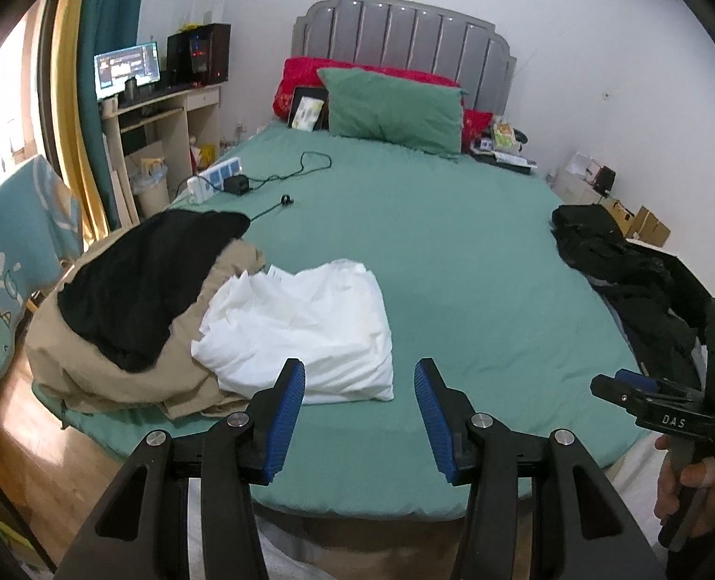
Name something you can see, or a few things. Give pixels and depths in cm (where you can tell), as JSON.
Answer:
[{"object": "folded white garment", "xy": [302, 332], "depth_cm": 35.5}, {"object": "lit monitor", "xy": [127, 68]}, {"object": "green bed", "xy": [457, 264], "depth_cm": 56.6}, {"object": "green pillow", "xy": [396, 108], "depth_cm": 106.8}]

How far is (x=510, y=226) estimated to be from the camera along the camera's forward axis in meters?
0.73

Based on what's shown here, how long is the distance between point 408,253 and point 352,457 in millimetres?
403

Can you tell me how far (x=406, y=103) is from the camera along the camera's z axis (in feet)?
3.45

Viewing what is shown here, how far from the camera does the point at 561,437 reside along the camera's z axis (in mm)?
61

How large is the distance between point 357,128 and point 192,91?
1.04 m

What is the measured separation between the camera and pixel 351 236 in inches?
23.27

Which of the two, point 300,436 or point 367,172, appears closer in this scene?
point 300,436

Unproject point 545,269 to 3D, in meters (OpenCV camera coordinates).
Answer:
(0.458, -0.050, 0.601)

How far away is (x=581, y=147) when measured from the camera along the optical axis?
159.8cm

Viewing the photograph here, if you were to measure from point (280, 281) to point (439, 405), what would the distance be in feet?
1.16

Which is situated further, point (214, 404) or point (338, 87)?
point (338, 87)

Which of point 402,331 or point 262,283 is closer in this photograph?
point 262,283

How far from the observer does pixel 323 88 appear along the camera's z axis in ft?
3.76

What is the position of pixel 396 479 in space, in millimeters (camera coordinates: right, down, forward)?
(43, 208, 269)

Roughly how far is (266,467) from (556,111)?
246.3 cm

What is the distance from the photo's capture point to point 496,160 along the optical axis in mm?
1190

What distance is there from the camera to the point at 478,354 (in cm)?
41.0
